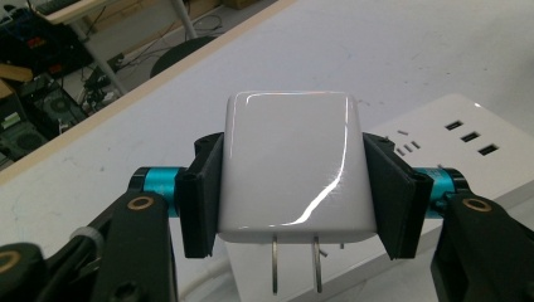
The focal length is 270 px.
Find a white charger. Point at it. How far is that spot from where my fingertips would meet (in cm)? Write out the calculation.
Where the fingertips would meet: pixel (291, 155), depth ≈ 11.2 cm
White charger: pixel (297, 200), depth ≈ 8.9 cm
Ahead = object depth - fingertip depth = 8.9 - 11.2 = -2.3 cm
Right of the fingertips ≈ 0.0 cm
Down from the fingertips ≈ 1.4 cm
Total distance = √(ahead² + right² + down²) = √((-2.3)² + 0.0² + 1.4²) = 2.7 cm
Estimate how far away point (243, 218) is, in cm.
8.7
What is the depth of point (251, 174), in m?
0.09
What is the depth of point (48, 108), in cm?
135.5
